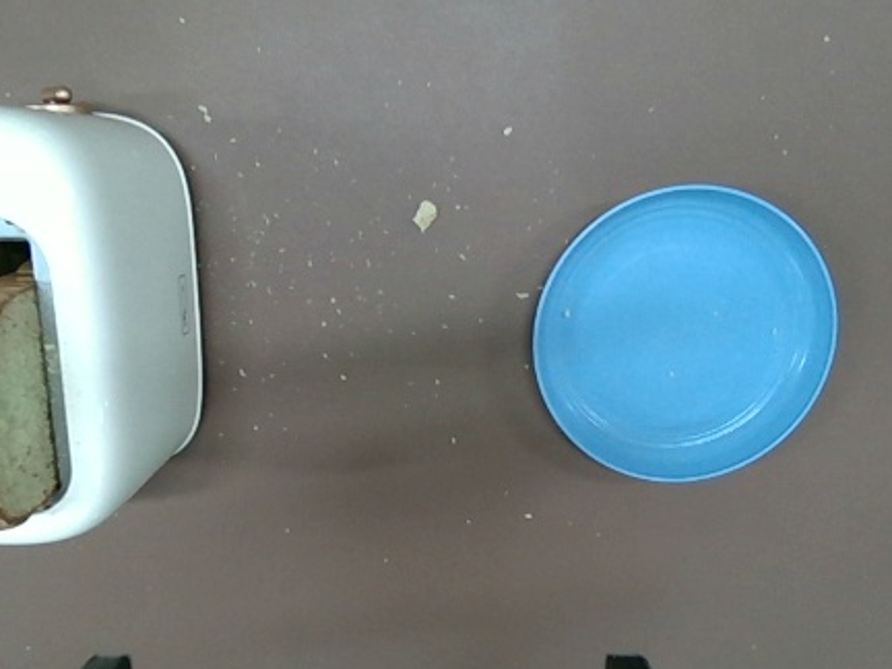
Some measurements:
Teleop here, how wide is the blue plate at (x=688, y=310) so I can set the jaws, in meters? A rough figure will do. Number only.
0.20
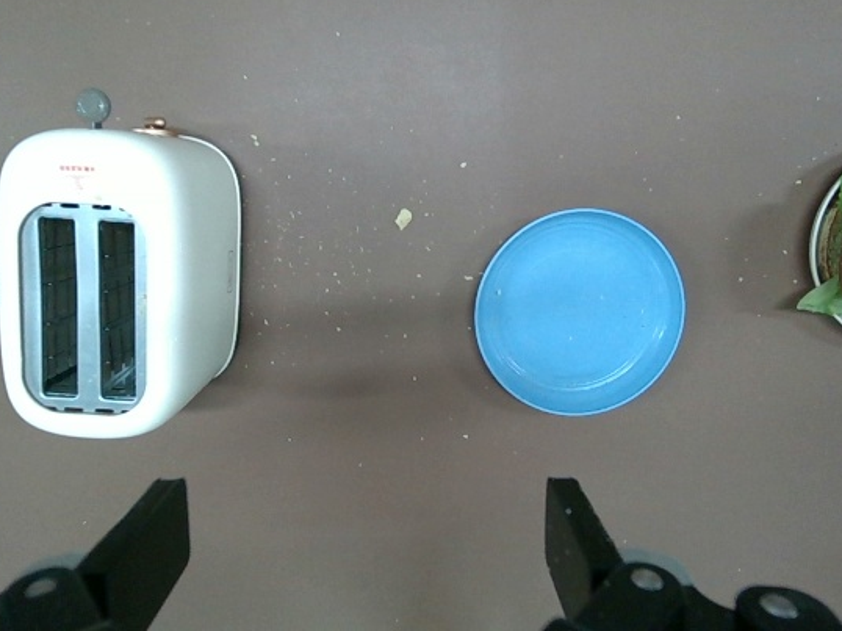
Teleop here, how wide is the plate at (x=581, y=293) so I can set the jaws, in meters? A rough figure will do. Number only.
0.20
